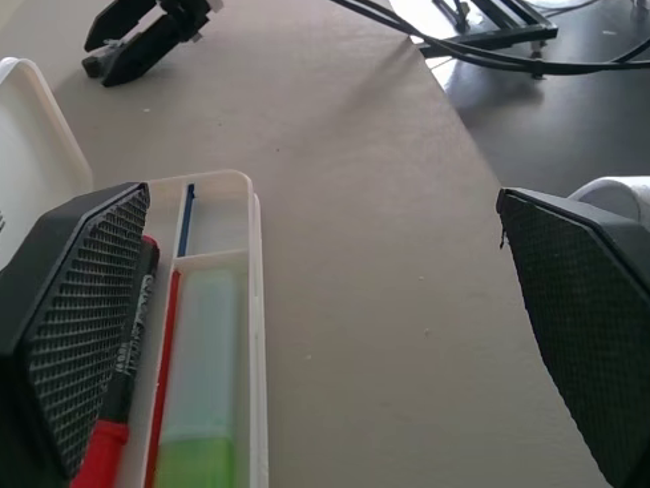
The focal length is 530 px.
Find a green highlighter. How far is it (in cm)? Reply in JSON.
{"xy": [197, 454], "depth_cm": 17.7}
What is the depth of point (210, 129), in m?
0.355
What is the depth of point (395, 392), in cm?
19.2
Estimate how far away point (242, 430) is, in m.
0.189
